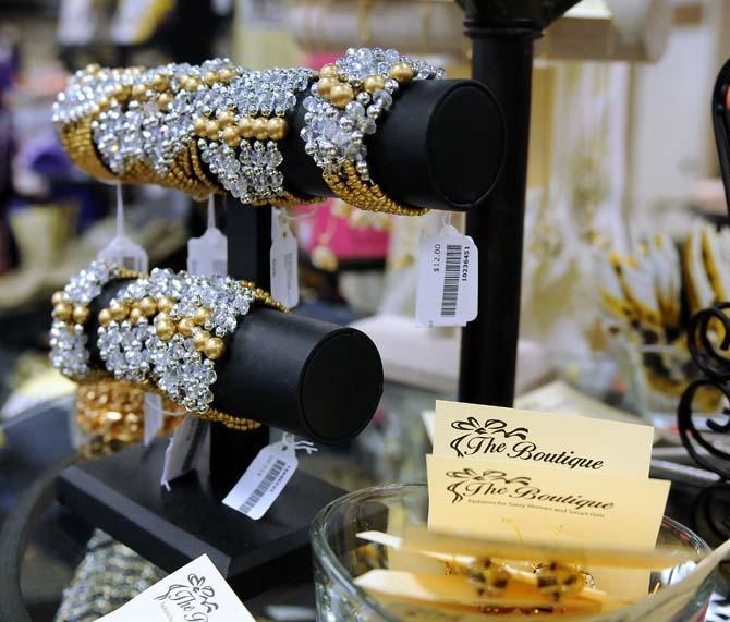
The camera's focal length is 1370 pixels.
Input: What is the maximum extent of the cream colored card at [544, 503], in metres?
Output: My estimate is 0.089 metres.
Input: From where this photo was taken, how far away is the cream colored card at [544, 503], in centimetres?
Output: It's roughly 51.9 centimetres from the lens.
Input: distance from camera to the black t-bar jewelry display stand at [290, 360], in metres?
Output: The camera is 0.541 metres from the black t-bar jewelry display stand at [290, 360].
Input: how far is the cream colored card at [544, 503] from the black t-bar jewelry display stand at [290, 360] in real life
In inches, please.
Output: I get 4.5 inches.
